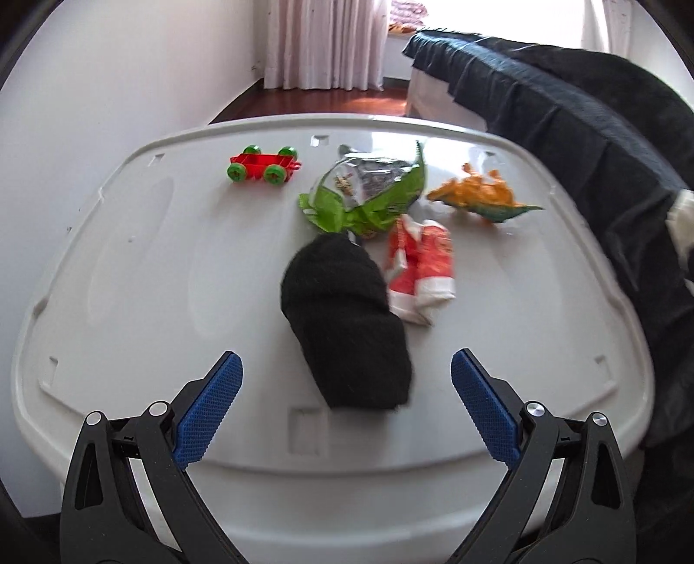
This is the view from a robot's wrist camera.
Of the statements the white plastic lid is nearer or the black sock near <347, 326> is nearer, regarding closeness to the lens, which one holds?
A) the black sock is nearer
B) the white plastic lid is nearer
A) the black sock is nearer
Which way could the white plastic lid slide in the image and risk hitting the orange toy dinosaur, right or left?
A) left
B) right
B) right
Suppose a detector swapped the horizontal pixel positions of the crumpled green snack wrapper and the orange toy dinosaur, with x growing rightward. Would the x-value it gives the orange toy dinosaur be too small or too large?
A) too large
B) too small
B) too small
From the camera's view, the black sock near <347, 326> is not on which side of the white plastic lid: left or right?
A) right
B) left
B) left
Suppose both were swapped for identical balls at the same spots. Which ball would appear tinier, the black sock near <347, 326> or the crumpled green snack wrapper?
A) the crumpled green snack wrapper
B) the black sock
A) the crumpled green snack wrapper
